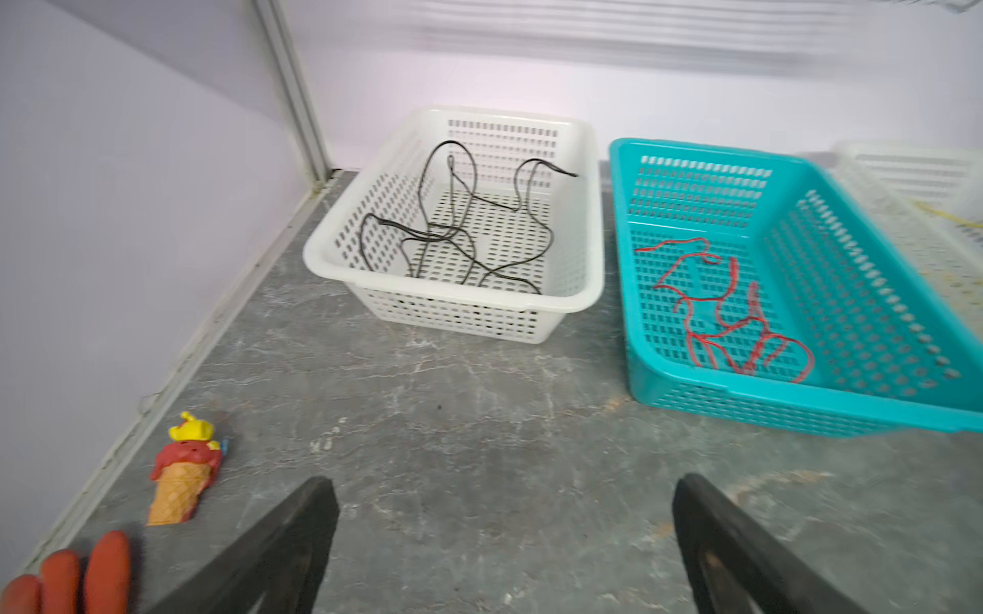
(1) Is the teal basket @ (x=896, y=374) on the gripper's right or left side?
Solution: right
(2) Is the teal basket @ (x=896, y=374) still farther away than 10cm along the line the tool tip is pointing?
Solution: yes
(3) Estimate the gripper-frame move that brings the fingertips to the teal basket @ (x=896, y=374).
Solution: 34.1cm right, 9.5cm down and 17.1cm forward
